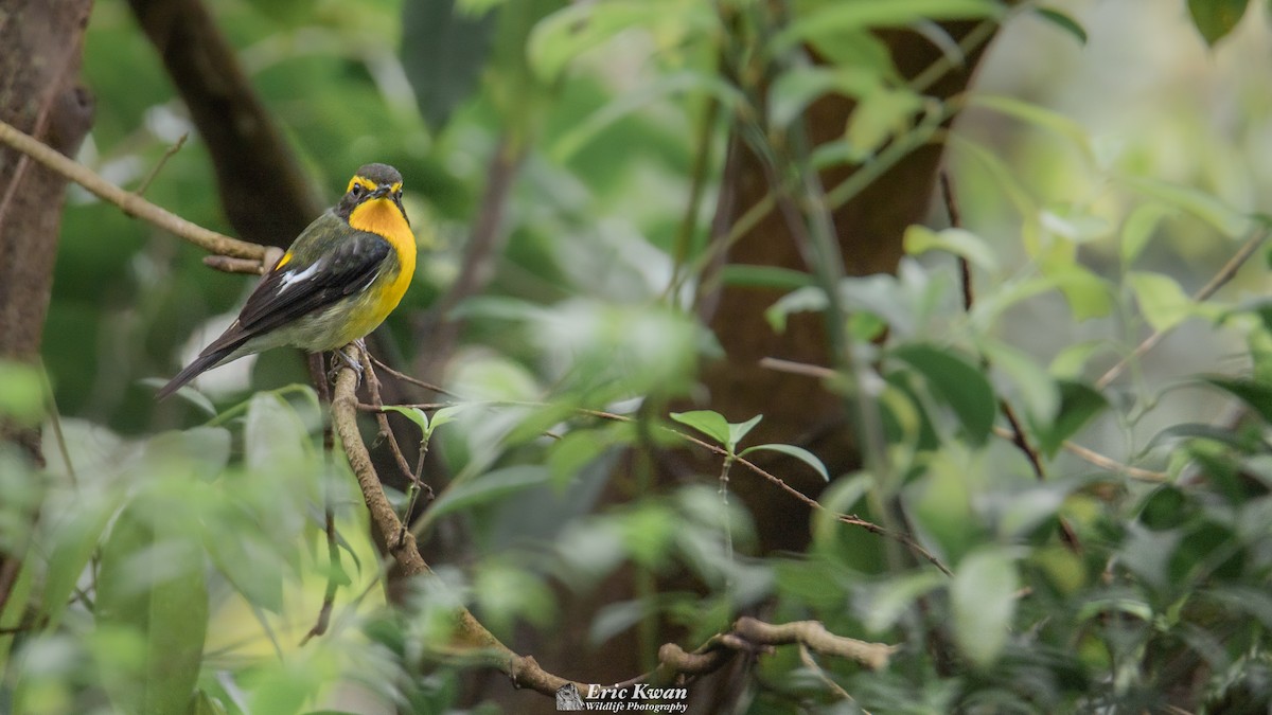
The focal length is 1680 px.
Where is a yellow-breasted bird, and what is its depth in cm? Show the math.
Position in the image: (327, 279)
Edges: (157, 398), (403, 210)
Span in pixels = √((403 − 157)² + (398 − 210)²) = 310 px
Real span ≈ 12.0 cm
Depth = focal length × real span ÷ span in pixels = 1680 × 12.0 ÷ 310 = 65.0 cm
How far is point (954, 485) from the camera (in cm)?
69.4
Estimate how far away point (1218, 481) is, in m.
0.672
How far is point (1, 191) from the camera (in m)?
0.747
